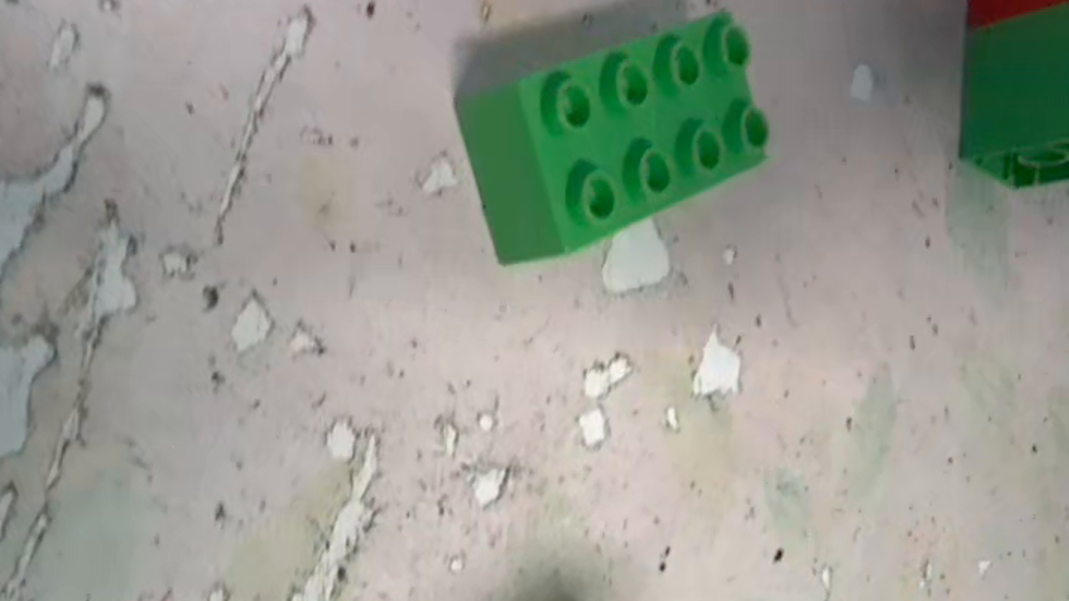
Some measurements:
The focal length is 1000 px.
The physical width of the green brick near (636, 123) comes out to 3.0 centimeters.
